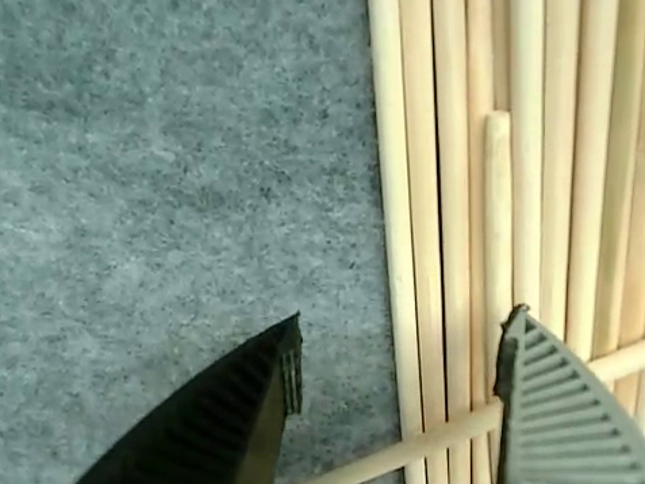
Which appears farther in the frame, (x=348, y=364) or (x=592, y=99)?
(x=348, y=364)

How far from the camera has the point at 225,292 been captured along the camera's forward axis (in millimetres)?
144

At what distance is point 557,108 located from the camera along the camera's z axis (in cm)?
11.2

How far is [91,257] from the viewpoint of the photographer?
0.140 meters

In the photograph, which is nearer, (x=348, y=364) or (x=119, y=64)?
(x=119, y=64)

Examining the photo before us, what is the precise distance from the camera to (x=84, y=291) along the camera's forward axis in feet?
0.475

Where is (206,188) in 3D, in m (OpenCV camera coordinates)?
(-0.025, -0.011, 0.131)

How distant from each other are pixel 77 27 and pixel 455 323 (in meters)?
0.100

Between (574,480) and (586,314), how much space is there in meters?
0.060

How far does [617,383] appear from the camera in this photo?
14.1 cm

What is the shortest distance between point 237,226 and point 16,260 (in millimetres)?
52

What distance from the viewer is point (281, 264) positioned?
0.139m

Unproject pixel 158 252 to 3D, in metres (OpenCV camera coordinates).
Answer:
(-0.037, 0.002, 0.139)

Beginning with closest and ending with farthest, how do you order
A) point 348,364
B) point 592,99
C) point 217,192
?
1. point 592,99
2. point 217,192
3. point 348,364

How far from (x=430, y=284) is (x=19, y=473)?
12.9cm

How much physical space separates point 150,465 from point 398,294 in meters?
0.066

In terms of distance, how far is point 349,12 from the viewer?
11.4 cm

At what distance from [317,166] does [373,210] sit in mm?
16

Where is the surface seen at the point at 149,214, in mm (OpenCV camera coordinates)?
(-38, -6, 135)

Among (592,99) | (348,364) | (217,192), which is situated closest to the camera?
(592,99)

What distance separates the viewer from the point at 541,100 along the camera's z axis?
0.112m

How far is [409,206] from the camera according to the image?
12.7cm

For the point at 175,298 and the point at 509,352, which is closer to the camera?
the point at 509,352
